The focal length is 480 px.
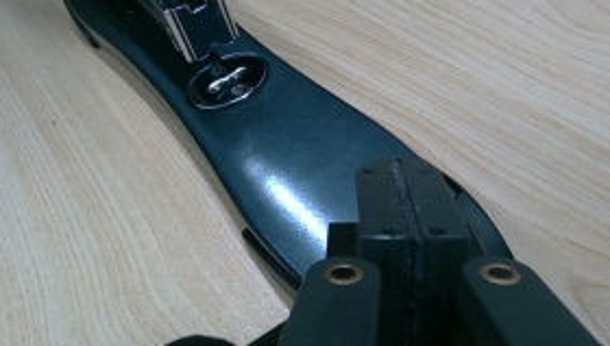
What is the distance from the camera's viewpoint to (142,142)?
6.76 inches

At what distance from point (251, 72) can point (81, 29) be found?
0.10 m

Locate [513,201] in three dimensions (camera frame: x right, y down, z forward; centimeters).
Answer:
(5.9, 0.8, 12.8)

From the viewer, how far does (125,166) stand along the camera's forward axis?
16.6 cm

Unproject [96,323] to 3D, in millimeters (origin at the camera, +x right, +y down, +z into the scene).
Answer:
(-54, 40, 131)

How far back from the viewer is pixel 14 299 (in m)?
0.14

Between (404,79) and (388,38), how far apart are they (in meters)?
0.03

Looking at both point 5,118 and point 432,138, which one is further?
point 5,118

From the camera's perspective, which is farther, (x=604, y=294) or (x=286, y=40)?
(x=286, y=40)

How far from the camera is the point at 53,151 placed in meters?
0.18

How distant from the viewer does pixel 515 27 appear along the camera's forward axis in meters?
0.17

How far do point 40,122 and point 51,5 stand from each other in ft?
0.30

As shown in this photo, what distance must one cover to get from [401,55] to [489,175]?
0.06 meters

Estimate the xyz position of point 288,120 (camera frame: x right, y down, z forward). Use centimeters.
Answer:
(-0.4, -1.4, 13.1)

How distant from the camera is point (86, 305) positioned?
135 mm

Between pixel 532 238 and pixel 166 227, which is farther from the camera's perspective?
pixel 166 227

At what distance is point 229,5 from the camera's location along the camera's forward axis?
21.9 cm

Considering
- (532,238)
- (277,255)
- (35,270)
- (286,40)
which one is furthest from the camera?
(286,40)

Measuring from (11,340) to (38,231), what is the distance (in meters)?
0.04

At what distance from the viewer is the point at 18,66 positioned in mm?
218

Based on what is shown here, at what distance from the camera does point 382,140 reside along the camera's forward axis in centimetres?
12.0

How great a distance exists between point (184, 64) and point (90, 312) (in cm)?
8.0

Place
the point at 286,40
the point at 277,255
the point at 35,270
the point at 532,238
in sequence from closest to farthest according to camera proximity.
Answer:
1. the point at 277,255
2. the point at 532,238
3. the point at 35,270
4. the point at 286,40
